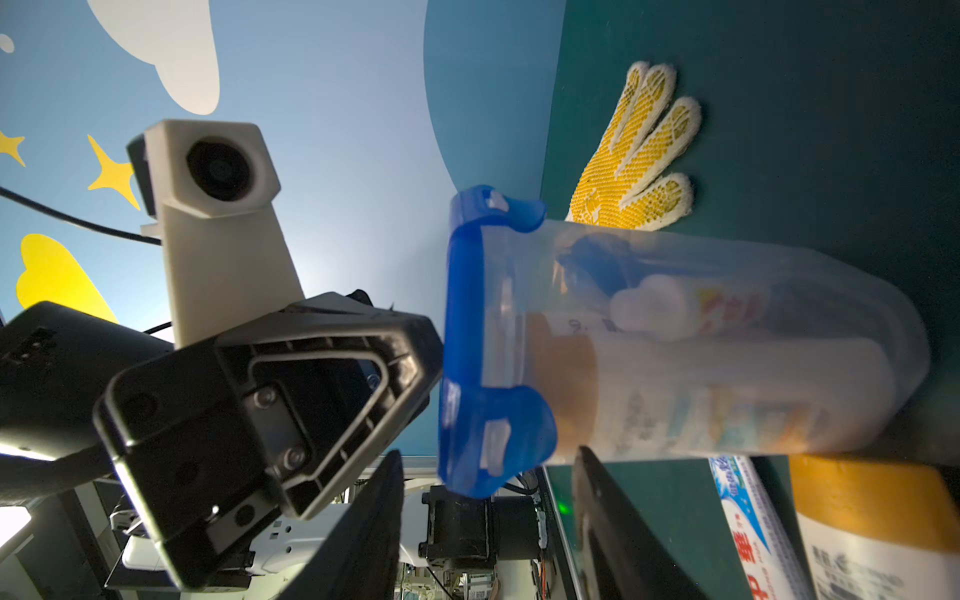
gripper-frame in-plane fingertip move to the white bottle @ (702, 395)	6.0 cm right, 2.0 cm up.
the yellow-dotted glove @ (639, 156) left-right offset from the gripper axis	11.8 cm right.
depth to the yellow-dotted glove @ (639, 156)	25.5 cm.
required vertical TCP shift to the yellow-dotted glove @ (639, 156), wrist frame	5.3 cm up.
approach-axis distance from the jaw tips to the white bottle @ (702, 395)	0.8 cm.
